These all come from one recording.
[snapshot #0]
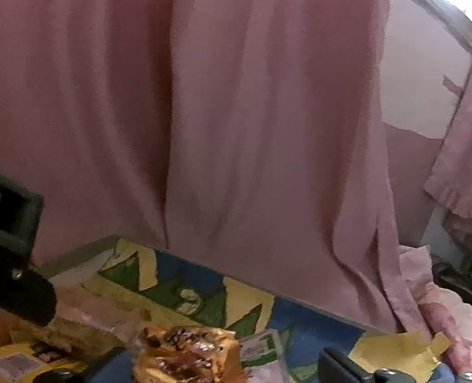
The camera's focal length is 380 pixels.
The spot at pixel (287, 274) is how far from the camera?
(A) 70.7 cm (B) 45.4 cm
B
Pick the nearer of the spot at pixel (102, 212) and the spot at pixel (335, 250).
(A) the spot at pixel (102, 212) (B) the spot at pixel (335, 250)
A
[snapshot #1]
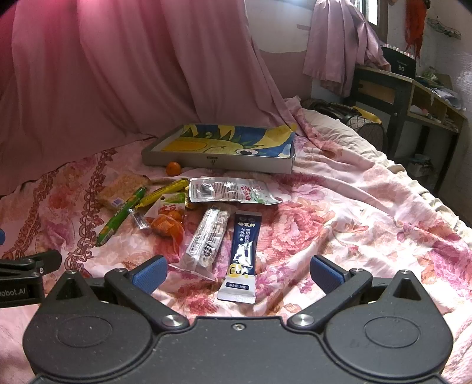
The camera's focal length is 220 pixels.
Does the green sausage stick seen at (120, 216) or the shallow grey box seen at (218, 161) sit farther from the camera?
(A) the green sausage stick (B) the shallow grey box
B
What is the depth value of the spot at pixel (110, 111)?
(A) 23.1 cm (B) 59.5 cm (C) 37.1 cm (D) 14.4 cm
B
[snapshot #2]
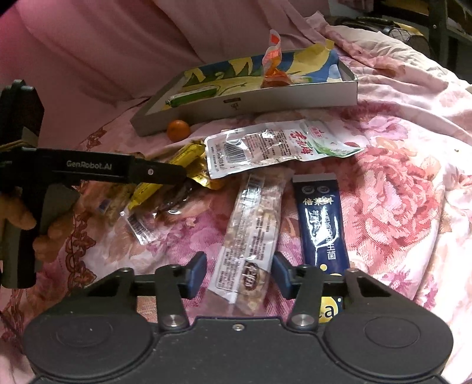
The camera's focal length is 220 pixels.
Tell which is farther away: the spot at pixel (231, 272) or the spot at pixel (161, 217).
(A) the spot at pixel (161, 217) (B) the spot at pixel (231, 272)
A
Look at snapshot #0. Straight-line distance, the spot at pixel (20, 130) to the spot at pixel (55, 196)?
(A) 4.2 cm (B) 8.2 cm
B
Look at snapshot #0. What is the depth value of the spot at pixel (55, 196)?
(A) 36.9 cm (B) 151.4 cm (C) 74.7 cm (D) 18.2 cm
A
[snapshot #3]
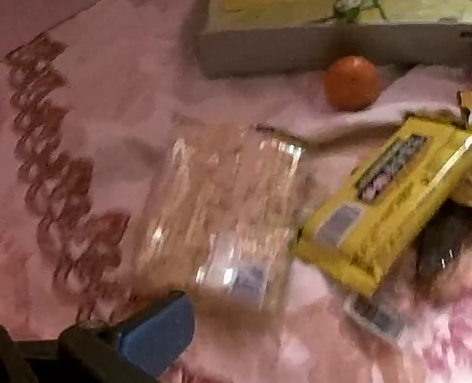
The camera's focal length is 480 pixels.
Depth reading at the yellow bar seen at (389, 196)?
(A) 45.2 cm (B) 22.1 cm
B
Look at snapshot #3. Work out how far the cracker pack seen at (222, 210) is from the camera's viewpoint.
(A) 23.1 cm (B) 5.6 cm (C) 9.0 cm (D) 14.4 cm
A
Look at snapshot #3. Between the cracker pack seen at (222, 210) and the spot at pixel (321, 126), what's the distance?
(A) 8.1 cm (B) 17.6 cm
A
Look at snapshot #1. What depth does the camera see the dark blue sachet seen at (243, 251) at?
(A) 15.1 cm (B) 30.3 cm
B
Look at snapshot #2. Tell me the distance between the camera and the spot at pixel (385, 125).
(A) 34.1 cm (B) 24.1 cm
B
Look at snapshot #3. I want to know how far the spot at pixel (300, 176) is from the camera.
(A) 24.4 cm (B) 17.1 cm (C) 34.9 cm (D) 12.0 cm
A
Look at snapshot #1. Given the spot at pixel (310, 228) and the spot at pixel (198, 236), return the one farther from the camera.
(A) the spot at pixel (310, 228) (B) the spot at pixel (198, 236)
A
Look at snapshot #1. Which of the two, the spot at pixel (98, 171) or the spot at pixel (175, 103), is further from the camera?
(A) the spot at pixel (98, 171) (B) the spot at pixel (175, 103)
B
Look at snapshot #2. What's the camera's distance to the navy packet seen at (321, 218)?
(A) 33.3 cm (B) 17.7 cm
B
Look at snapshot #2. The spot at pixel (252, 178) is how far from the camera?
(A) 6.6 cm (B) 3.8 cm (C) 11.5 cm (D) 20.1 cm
D
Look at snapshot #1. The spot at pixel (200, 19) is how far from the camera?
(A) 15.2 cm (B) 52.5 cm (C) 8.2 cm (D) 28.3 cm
B
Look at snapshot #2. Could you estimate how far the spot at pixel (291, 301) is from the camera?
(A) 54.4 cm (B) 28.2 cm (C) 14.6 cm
C
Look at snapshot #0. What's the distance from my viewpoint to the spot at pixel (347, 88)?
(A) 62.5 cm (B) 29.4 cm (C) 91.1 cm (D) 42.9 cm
D
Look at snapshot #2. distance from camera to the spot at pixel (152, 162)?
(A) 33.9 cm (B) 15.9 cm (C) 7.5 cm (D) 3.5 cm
B
